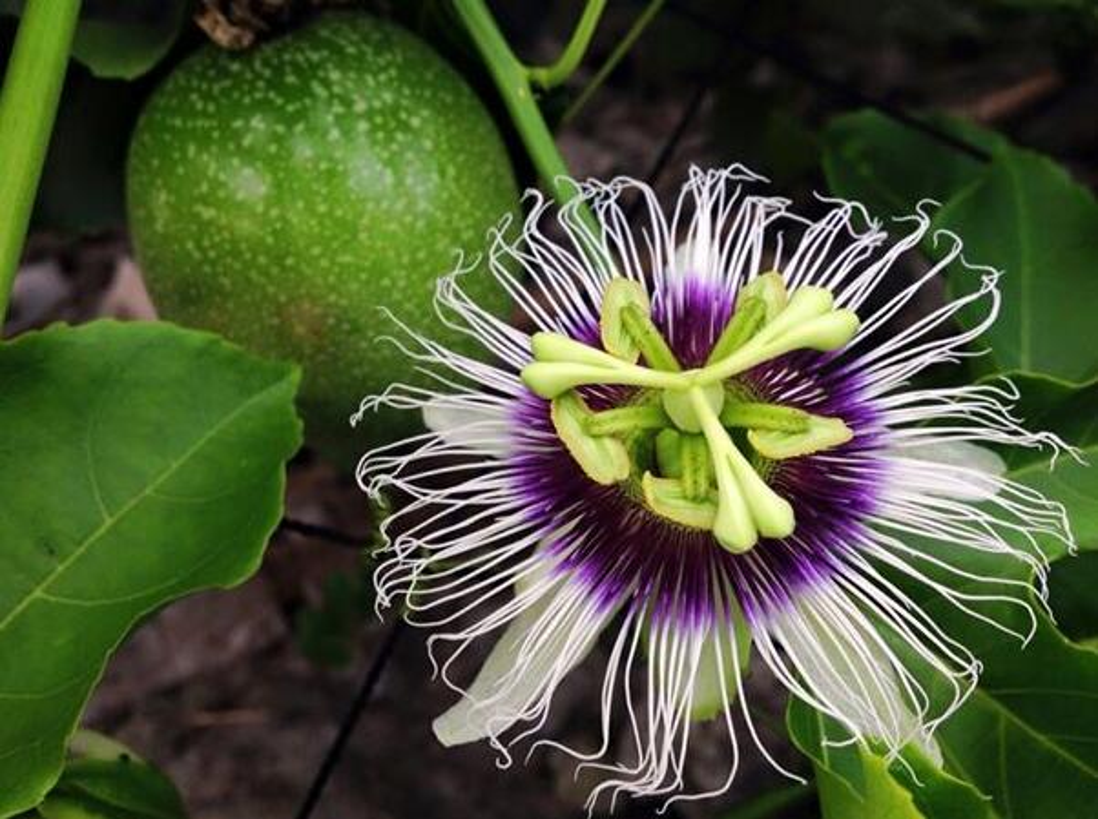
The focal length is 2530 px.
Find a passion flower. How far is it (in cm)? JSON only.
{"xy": [703, 478], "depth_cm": 24.1}
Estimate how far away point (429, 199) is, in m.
0.275
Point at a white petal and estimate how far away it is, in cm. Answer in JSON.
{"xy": [522, 668], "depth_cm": 24.6}
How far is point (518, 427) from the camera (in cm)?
25.4
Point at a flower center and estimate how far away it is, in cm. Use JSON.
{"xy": [694, 407], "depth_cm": 23.6}
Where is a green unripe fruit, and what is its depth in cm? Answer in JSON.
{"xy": [318, 207], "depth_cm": 27.1}
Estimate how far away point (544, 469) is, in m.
0.254
